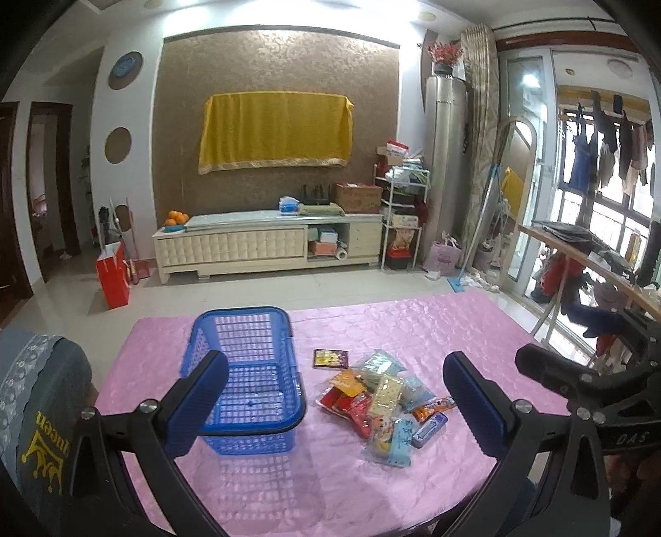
**Question:** Does the camera see the white TV cabinet at (269, 244) from a shorter distance than the pink tablecloth at (433, 330)?
**Answer:** no

**Question:** What distance separates the blue plastic basket at (248, 371) from the camera?
**Answer:** around 0.47 m

**Question:** Which has more distance from the camera: the point at (387, 143) or the point at (488, 401)?
**Answer:** the point at (387, 143)

**Question:** How far off is the point at (155, 246) from whoever took this picture?
**Answer:** around 1.46 m

**Question:** Estimate the real-world distance between the white TV cabinet at (269, 244) and the point at (213, 114).
**Answer:** around 1.09 m

